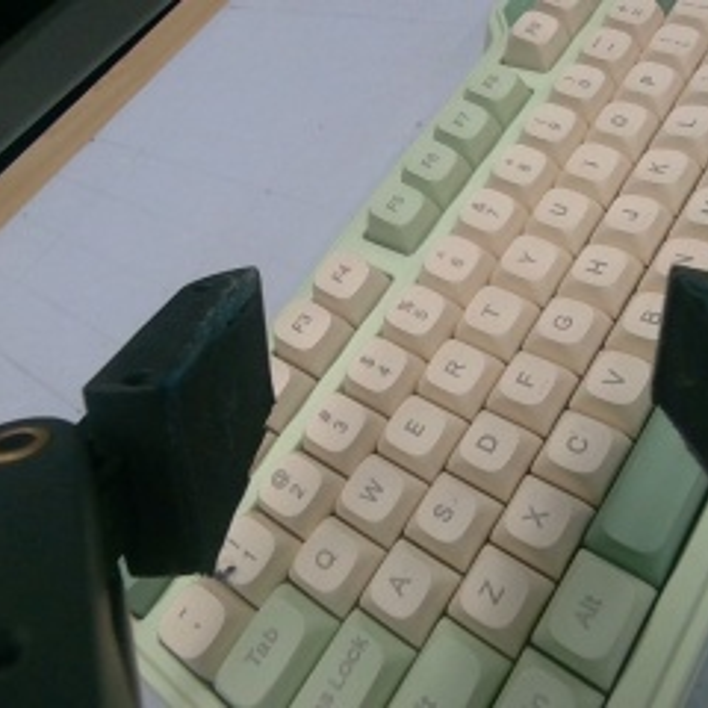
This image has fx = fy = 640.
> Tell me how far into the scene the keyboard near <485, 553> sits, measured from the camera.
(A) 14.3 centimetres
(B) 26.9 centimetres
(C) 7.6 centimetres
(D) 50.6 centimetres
A
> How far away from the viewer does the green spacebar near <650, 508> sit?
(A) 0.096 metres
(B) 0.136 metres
B
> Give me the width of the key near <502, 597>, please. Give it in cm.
1.7 centimetres.
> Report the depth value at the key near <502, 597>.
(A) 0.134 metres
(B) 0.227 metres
A
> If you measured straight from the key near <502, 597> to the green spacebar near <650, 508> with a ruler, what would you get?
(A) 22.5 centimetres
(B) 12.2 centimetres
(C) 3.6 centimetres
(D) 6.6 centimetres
C
